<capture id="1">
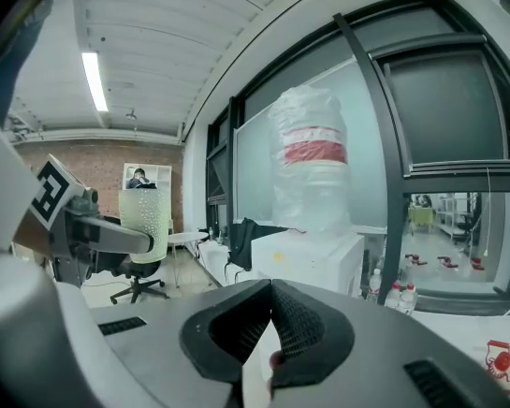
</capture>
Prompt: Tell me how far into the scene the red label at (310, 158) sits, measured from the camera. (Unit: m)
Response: 0.343

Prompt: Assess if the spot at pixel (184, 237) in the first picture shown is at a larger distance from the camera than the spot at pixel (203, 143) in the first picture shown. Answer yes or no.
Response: No

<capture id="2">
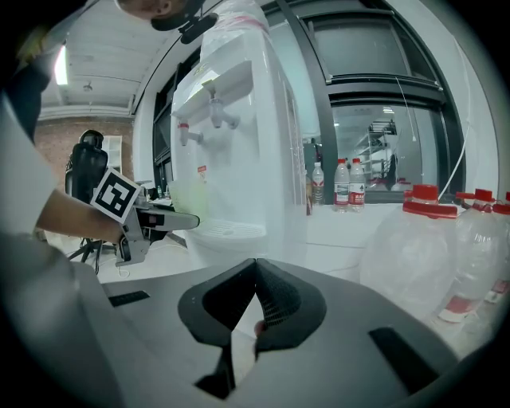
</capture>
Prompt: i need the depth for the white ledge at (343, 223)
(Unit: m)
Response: 0.370

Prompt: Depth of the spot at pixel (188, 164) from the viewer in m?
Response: 0.286

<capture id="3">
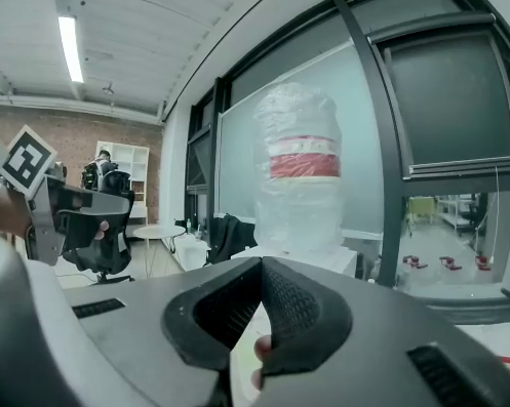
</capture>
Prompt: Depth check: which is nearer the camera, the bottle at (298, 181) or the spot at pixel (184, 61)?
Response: bottle at (298, 181)

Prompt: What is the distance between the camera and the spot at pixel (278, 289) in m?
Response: 0.091

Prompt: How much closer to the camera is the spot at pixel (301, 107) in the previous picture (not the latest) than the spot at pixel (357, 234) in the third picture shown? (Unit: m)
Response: 0.118

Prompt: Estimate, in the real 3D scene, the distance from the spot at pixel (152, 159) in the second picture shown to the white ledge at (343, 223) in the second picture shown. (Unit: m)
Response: 2.754

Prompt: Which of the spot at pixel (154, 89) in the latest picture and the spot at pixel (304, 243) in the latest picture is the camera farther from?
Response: spot at pixel (154, 89) in the latest picture

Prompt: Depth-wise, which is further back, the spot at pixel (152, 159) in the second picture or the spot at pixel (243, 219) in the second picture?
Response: spot at pixel (152, 159) in the second picture

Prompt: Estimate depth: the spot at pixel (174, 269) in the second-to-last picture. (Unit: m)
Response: 0.688

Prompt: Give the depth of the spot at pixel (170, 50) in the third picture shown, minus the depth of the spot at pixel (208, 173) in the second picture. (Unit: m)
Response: 1.060

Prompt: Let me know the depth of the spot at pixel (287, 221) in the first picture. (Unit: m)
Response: 0.373

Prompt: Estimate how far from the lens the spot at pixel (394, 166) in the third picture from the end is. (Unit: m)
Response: 0.485

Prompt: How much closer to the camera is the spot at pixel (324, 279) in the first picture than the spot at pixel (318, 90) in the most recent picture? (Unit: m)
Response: 0.040

